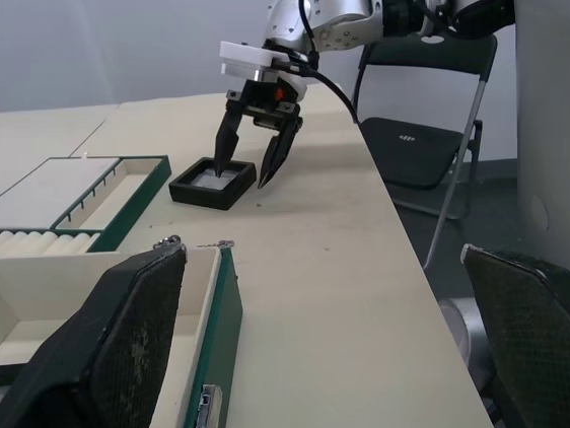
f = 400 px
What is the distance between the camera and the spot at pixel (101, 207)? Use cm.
40 cm

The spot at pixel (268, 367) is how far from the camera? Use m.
0.24 m

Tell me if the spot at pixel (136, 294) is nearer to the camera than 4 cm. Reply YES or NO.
NO

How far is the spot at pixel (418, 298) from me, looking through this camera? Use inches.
11 in

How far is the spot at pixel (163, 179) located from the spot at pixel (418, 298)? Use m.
0.30 m

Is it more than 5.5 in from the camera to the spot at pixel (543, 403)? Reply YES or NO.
NO

